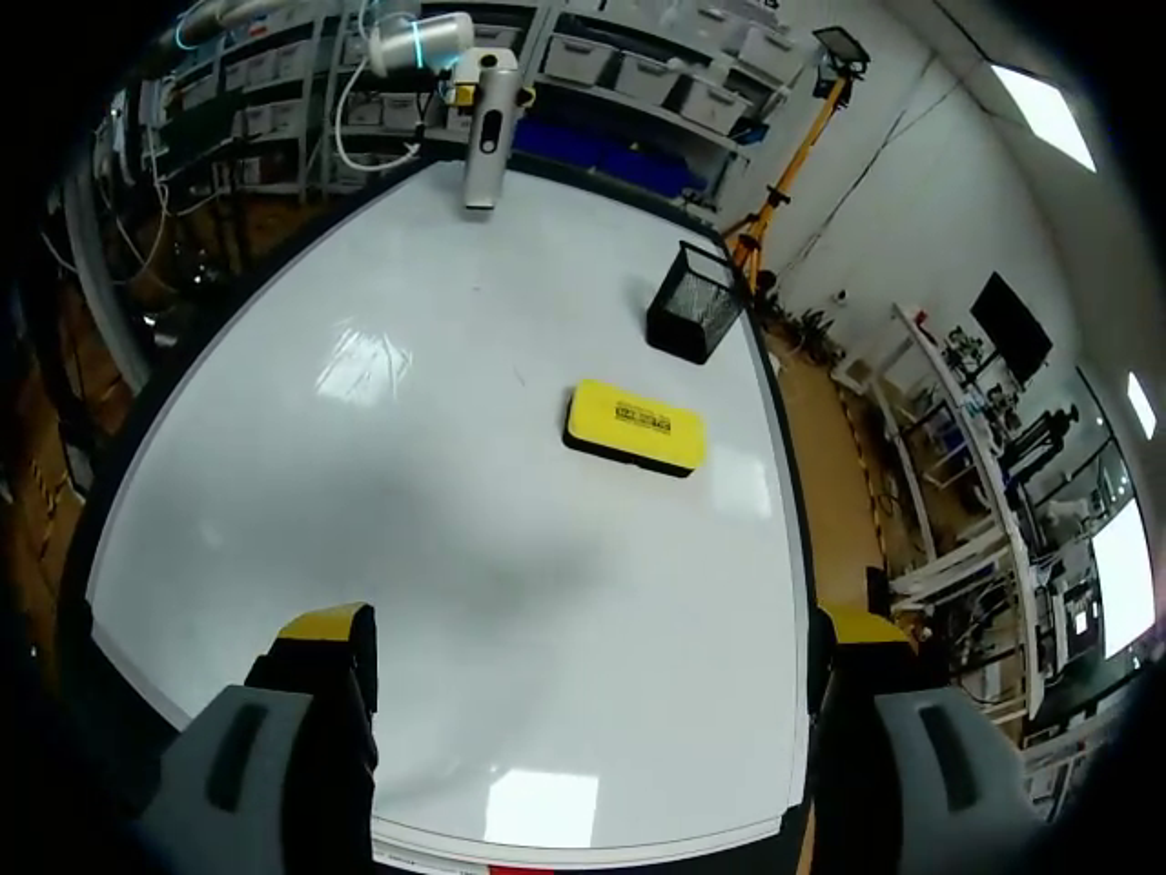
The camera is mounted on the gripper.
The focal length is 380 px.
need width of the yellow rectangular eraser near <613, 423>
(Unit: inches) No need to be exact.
2
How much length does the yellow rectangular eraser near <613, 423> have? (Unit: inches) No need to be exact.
4
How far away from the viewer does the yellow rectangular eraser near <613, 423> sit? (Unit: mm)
281
